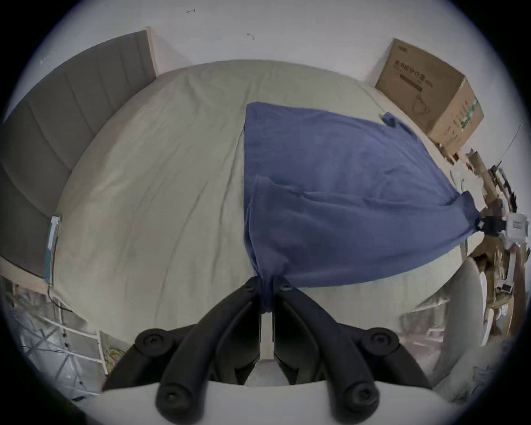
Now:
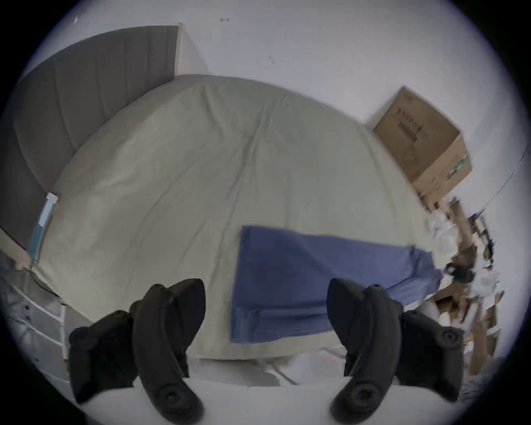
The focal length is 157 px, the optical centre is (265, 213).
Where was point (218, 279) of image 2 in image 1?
[221, 263]
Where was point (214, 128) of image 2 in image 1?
[201, 107]
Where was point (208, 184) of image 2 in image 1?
[199, 159]
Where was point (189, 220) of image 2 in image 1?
[181, 202]
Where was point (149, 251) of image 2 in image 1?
[143, 244]
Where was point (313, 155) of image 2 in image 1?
[314, 112]
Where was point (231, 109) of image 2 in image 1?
[217, 87]
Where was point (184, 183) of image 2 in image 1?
[174, 165]
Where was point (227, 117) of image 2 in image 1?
[214, 95]
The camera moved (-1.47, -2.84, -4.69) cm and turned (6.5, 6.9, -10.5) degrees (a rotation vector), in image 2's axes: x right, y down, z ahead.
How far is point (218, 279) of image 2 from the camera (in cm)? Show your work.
Same point in image 1: (221, 263)
Lens distortion: too large to triangulate
Depth by eye ~ 19.9 cm
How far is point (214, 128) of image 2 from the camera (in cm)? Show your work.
Same point in image 1: (201, 107)
Lens distortion: too large to triangulate
Depth by eye ~ 37.9 cm
